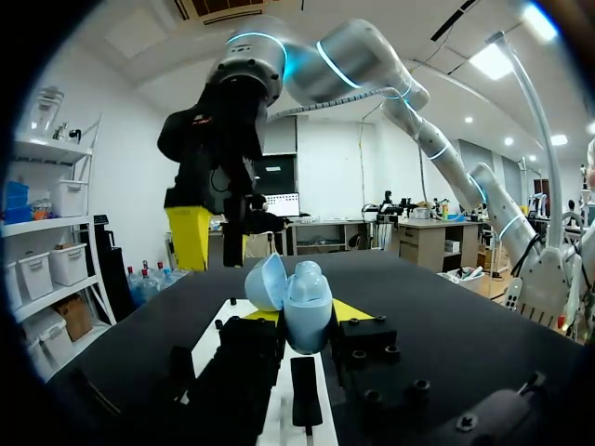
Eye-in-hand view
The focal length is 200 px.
[INFO] the spot at pixel (299, 206) range from camera: 2.67 m.
[INFO] the spot at pixel (446, 222) distance from the spot at pixel (276, 232): 1.83 m.
[INFO] viewer distance to the spot at pixel (276, 232): 2.02 m.
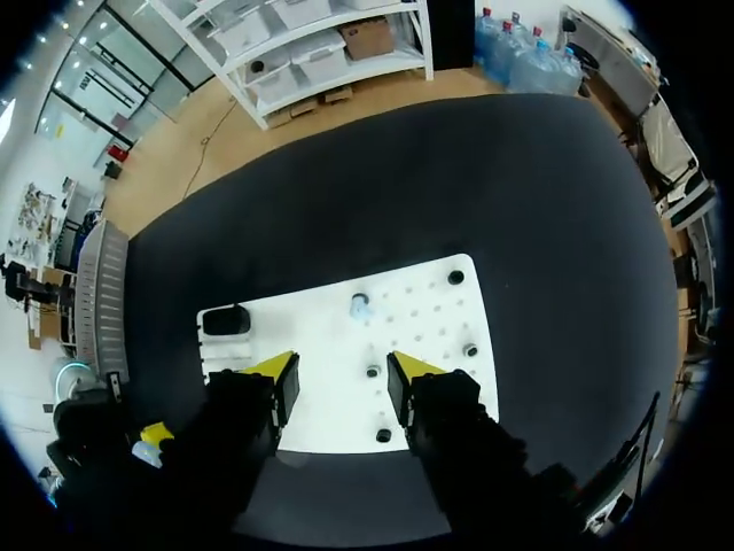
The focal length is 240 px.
[INFO] the blue earbud located at (360, 307) range from camera: 0.20 m.
[INFO] the spot at pixel (185, 93) distance from the blue earbud located at (360, 307): 3.71 m.
[INFO] viewer distance to the spot at pixel (295, 317): 0.21 m.
